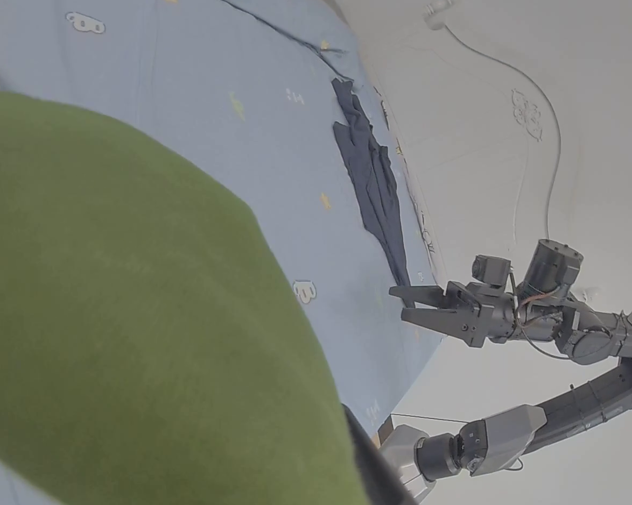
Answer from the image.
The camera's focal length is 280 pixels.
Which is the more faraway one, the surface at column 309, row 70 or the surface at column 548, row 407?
surface at column 309, row 70

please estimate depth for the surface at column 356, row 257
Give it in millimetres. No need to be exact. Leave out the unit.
560

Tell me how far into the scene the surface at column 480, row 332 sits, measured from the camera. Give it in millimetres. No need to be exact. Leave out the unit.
255

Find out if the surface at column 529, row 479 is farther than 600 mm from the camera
Yep.

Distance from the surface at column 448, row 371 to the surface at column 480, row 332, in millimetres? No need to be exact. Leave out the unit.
1024

